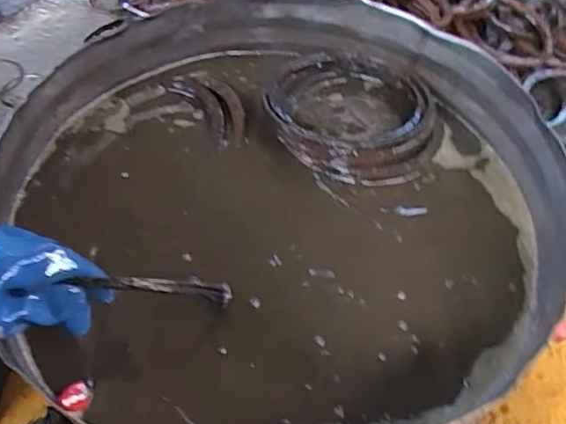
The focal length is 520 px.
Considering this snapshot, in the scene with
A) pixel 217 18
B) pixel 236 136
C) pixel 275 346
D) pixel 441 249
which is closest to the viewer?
pixel 275 346

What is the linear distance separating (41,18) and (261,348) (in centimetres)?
115.2

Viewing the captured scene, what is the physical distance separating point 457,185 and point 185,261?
324 mm

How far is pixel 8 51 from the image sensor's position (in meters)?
1.178

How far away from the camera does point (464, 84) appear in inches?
26.92

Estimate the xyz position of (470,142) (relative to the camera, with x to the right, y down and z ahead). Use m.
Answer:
(0.217, -0.086, 0.683)

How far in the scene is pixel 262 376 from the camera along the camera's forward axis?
1.562ft

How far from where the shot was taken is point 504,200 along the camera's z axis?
0.630 metres

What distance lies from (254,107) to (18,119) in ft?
0.931

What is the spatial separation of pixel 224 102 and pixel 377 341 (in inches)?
13.21

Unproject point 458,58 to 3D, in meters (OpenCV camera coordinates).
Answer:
(0.201, -0.185, 0.670)

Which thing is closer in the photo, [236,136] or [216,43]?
[236,136]

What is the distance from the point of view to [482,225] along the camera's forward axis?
602mm

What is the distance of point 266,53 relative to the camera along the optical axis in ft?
2.433

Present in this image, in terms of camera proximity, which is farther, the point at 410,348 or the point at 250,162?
the point at 250,162

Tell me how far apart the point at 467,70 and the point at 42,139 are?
0.516 meters

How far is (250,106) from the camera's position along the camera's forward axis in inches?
26.01

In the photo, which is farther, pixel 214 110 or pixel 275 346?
pixel 214 110

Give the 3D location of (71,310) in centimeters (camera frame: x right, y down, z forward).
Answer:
(-17.2, 8.0, 40.2)

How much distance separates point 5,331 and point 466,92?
22.93 inches

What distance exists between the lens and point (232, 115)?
0.645m

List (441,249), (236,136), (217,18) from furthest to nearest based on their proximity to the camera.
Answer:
(217,18) > (236,136) > (441,249)

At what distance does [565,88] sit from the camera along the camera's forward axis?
4.085 feet
